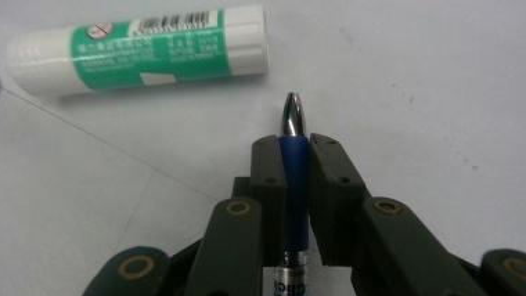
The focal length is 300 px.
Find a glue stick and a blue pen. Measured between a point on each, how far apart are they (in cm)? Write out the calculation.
Glue stick: pixel (140, 46), depth ~ 10.8 cm
Blue pen: pixel (292, 168), depth ~ 9.2 cm
Difference in the image plane ~ 6.8 cm
Depth difference = 10.8 - 9.2 = 1.6 cm
Distance = sqrt(difference in the image plane**2 + depth difference**2) = sqrt(6.8**2 + 1.6**2) = 7.0 cm
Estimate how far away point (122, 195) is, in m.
0.127
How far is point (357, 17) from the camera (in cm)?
12.8
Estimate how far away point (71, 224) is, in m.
0.127
